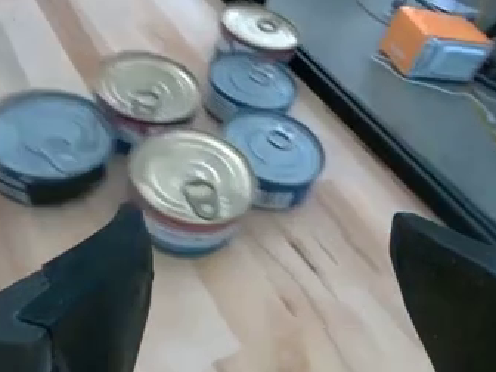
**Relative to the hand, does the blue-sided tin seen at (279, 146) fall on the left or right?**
right

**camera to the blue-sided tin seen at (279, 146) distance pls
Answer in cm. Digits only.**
38.0

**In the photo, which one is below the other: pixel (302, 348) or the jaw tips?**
pixel (302, 348)

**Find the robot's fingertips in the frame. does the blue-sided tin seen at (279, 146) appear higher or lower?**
higher

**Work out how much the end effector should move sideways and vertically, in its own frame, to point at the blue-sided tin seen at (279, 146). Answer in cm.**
2.6 to the right and 7.8 down

